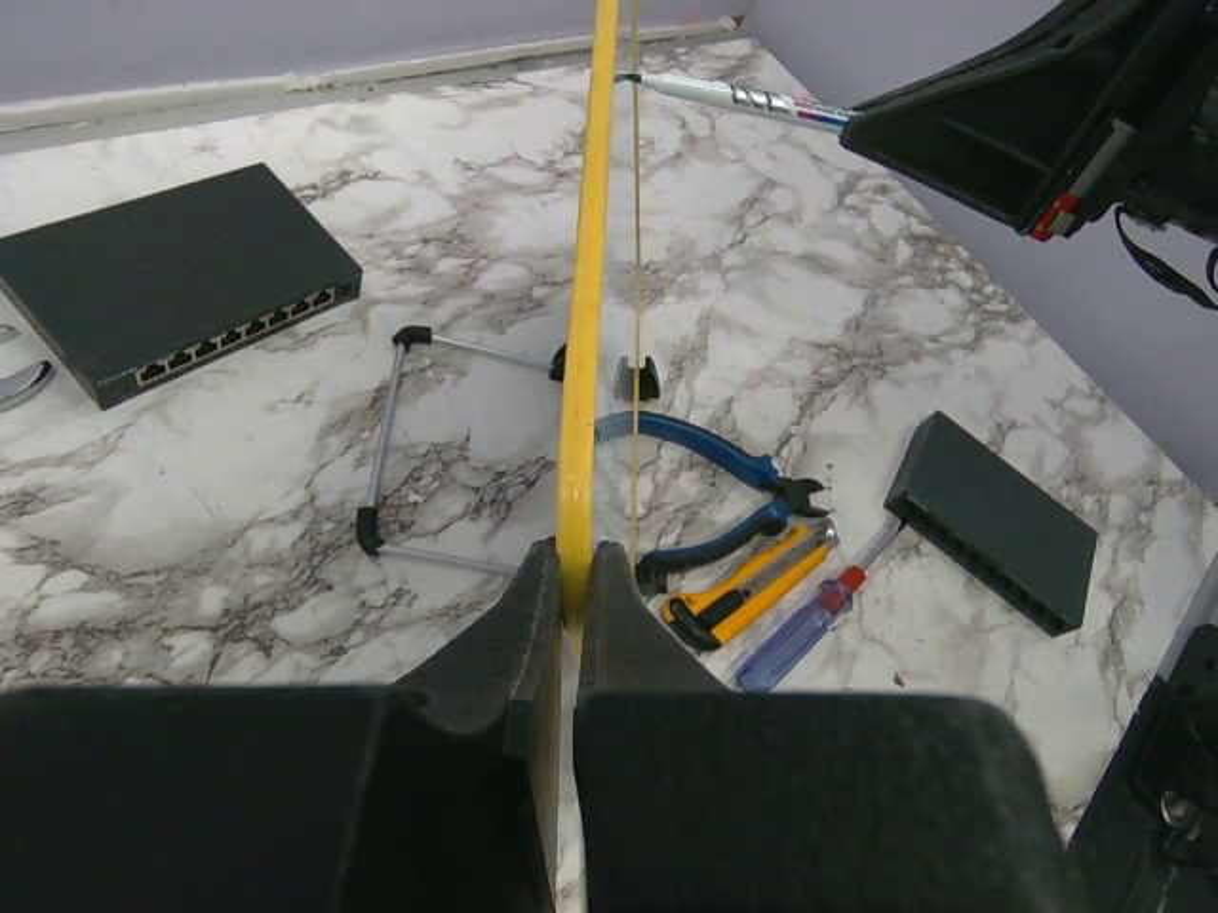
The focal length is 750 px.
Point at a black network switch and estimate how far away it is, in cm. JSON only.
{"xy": [172, 276], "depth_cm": 40.5}
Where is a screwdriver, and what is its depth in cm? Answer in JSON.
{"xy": [809, 628], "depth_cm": 45.0}
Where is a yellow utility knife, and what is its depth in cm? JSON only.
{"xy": [752, 586], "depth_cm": 44.6}
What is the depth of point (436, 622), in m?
0.385
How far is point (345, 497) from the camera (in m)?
0.401
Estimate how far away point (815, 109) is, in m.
0.303
